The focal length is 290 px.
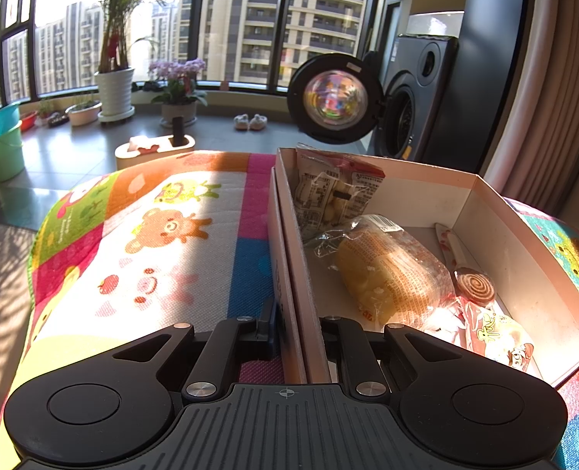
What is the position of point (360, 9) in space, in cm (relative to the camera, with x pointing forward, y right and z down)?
(171.4, 56.9, -178.5)

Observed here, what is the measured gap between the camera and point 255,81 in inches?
83.73

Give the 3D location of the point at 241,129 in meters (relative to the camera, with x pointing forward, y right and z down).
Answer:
(1.886, -0.331, -0.725)

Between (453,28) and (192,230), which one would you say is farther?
(453,28)

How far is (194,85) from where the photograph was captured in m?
1.801

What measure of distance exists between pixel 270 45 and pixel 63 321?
7.735 ft

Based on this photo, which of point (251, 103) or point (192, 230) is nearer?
point (192, 230)

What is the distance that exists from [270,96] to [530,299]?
223.1 cm

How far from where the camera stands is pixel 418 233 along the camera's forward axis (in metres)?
0.255

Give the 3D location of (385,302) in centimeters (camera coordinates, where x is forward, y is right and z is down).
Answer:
(15.1, 5.3, 3.7)

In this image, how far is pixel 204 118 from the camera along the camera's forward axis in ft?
6.630

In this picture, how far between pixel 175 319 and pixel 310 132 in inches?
57.39

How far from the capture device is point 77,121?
176.2 centimetres

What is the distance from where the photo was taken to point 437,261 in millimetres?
176

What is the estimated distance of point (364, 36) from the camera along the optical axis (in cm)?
179.4

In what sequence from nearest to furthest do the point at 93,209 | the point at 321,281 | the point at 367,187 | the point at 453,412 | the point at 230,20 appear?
the point at 453,412
the point at 321,281
the point at 367,187
the point at 93,209
the point at 230,20

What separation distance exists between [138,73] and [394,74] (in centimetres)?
193.8

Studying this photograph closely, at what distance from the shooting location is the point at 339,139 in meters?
1.481

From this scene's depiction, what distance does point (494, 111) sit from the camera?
1.820 ft

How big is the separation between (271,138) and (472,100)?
1366 mm

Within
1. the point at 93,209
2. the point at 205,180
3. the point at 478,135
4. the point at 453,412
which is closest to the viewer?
the point at 453,412

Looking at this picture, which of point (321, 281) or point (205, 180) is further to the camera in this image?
point (205, 180)
